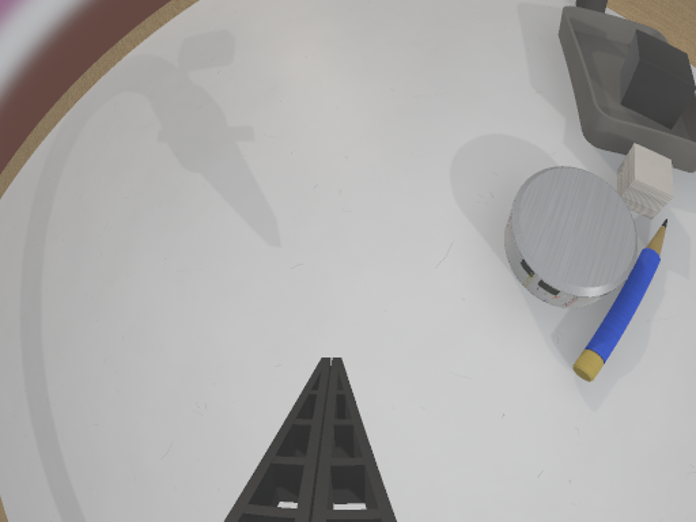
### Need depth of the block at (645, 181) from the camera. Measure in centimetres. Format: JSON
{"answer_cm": 16.2}

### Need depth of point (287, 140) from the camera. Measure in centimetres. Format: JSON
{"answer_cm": 28.7}

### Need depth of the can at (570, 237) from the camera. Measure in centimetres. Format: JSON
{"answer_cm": 16.4}

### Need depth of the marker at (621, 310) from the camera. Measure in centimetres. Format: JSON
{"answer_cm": 15.8}

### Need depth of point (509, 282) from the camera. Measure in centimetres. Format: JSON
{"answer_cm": 19.9}

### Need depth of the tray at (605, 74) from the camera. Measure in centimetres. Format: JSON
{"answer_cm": 23.0}

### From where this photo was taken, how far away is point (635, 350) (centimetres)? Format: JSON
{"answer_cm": 16.0}

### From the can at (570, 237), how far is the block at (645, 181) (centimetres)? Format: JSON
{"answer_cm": 8.0}

